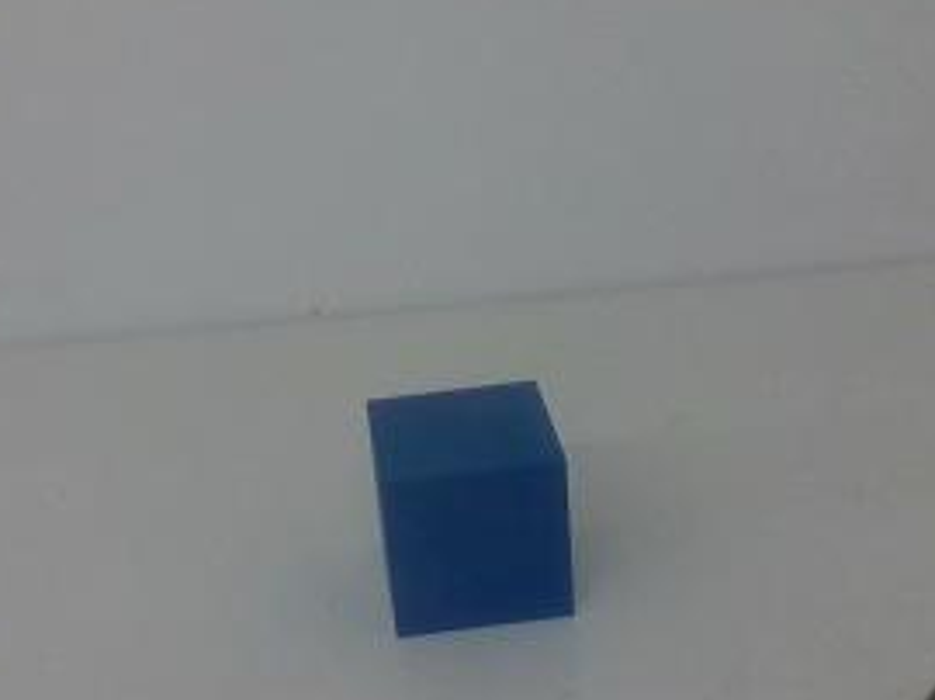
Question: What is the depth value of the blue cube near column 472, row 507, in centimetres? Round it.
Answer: About 42 centimetres

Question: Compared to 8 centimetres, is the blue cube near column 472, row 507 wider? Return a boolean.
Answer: False

